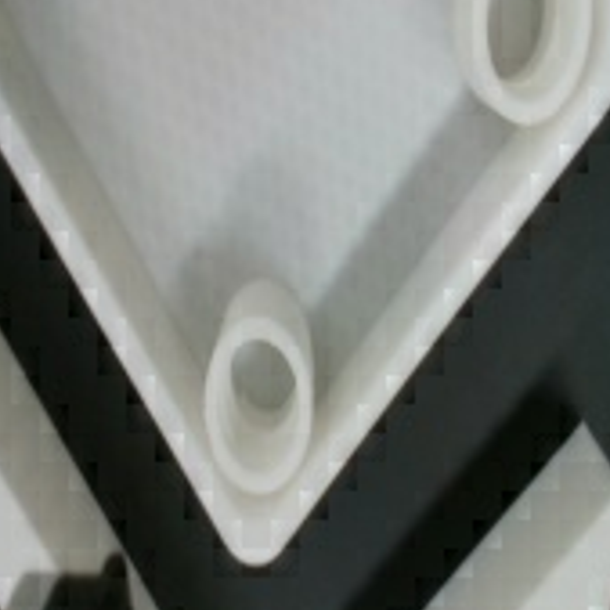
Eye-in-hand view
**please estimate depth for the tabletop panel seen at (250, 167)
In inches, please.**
7.4 in from the camera.

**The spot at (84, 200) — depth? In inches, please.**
Close to 7.0 in.

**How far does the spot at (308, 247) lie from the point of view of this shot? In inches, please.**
Its depth is about 7.6 in.

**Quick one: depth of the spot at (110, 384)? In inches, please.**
Close to 8.0 in.

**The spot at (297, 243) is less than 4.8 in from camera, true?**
no

